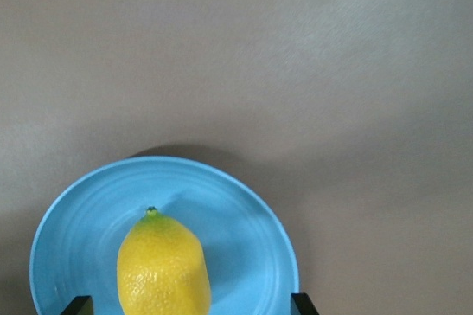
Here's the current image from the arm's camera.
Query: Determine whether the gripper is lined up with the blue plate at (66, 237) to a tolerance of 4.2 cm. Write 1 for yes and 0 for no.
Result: 0
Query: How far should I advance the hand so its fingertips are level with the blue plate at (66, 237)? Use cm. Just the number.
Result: 8.9
